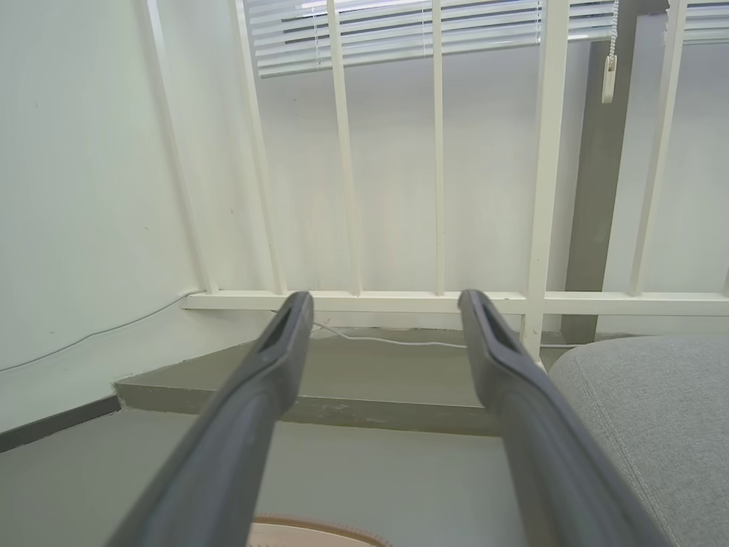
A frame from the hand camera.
| farther from camera (the spot at (36, 506) vs the spot at (389, 188)) | the spot at (389, 188) |
| depth margin the spot at (507, 113) over the spot at (553, 96) | 0.191 m |
| the spot at (627, 83) depth (from camera) | 0.703 m |
| camera depth of the spot at (594, 40) | 0.656 m |
| camera depth of the spot at (706, 74) | 0.633 m |
